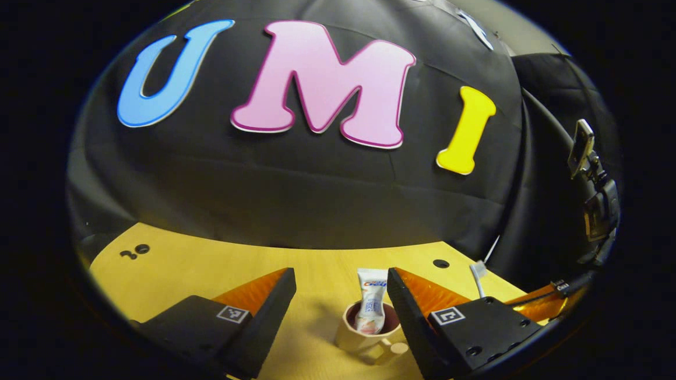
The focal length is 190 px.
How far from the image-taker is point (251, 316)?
0.069 metres

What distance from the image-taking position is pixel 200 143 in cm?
28.5

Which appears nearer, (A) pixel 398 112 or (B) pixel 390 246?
(A) pixel 398 112

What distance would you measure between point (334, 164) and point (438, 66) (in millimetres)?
399

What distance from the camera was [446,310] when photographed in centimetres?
6.5

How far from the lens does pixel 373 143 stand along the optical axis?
1.222 ft

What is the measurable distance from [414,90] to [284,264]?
0.544m

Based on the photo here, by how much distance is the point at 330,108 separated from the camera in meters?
0.320

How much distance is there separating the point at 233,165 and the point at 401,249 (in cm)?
52.0

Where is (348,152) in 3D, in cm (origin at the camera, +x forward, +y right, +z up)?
(36.9, 2.0, 8.6)

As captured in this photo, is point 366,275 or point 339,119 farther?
point 339,119

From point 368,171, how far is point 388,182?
64mm

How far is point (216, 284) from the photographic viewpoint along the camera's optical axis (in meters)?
0.257

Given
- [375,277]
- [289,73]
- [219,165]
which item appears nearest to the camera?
[375,277]

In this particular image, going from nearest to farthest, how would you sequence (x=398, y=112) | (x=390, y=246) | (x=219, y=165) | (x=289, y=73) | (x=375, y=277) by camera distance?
(x=375, y=277), (x=289, y=73), (x=219, y=165), (x=398, y=112), (x=390, y=246)

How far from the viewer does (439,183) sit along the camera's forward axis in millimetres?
455

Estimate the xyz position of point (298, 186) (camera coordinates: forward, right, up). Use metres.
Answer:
(0.375, -0.081, 0.009)

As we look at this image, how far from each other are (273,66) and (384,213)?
0.450 m

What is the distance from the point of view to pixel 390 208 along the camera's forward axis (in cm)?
45.7

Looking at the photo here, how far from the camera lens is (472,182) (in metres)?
0.484

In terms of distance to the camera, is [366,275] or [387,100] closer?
[366,275]

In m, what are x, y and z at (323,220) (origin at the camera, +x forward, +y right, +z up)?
(0.424, -0.033, -0.079)

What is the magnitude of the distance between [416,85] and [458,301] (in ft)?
1.496
